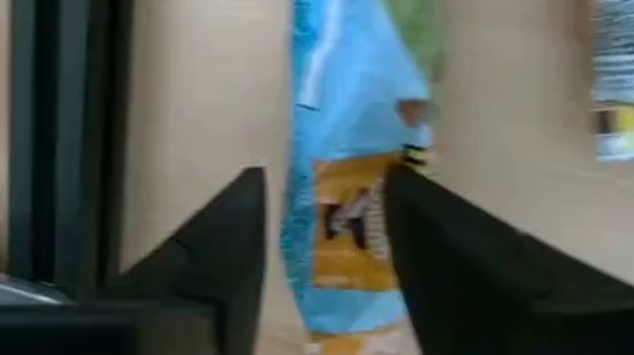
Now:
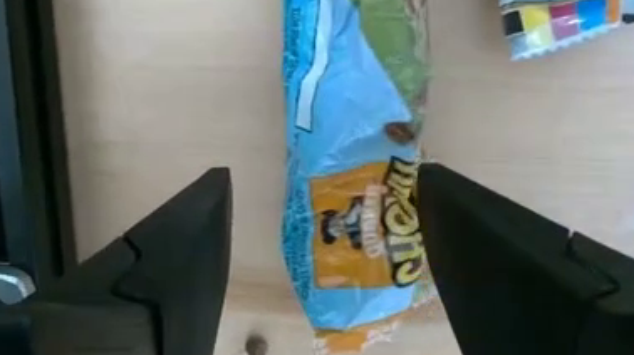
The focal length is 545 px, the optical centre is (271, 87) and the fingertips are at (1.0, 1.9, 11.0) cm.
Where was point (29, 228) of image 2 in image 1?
[78, 249]
